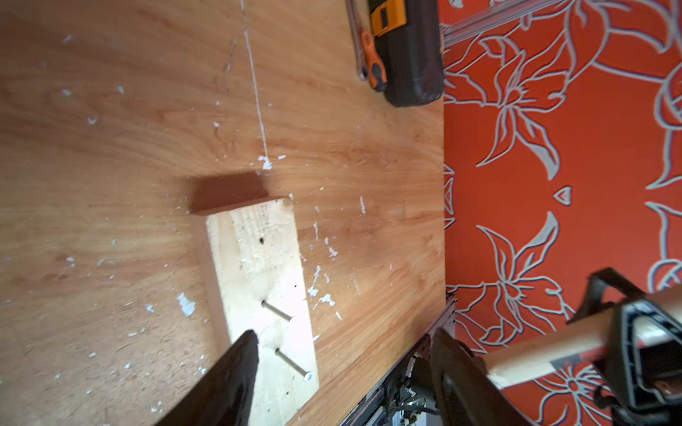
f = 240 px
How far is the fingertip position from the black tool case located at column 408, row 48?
The gap between the jaw tips and the black tool case is about 41.3 centimetres.
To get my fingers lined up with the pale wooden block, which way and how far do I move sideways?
The arm's lateral step to align the jaws with the pale wooden block is 8.2 centimetres left.
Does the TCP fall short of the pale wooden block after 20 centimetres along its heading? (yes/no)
no
